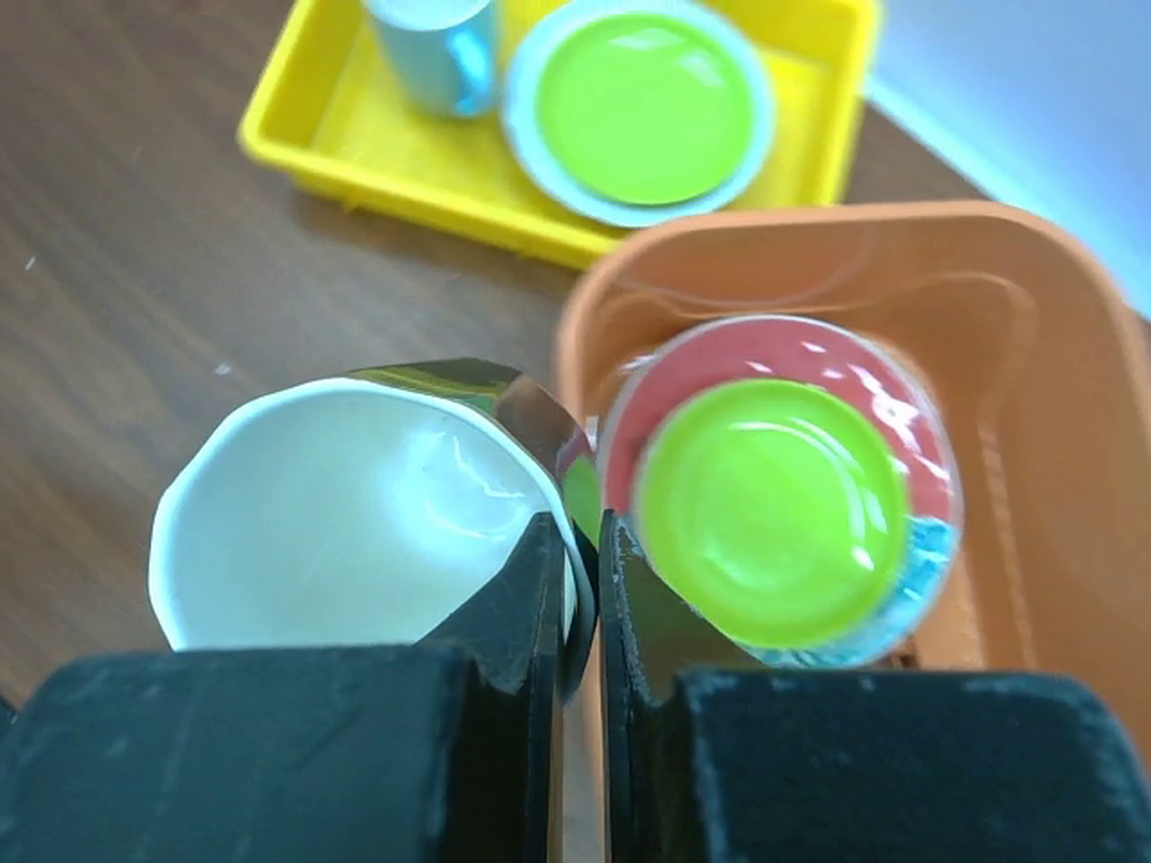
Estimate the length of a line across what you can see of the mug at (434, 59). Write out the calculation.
True span ≈ 6.7 cm
Edges: (389, 59), (495, 59)
Apparent span = 495 - 389 = 106 px
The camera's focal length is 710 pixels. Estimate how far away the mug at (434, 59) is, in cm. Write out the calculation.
Distance = focal length * true span / apparent span = 710 * 6.7 / 106 = 44.9 cm
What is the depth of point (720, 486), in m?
0.404
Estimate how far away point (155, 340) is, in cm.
46.4
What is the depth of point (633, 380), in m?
0.415
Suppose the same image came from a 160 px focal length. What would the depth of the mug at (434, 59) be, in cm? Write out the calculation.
Distance = focal length * true span / apparent span = 160 * 6.7 / 106 = 10.1 cm
